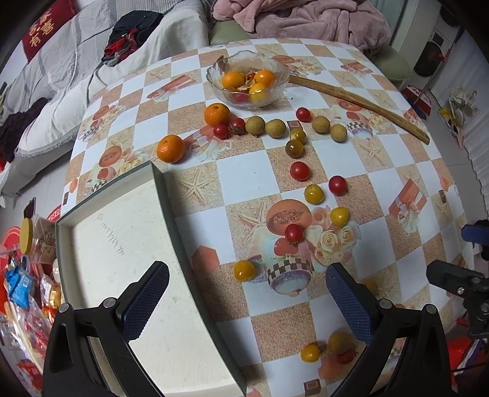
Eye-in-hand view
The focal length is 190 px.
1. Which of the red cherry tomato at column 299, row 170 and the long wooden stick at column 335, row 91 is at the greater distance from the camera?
long wooden stick
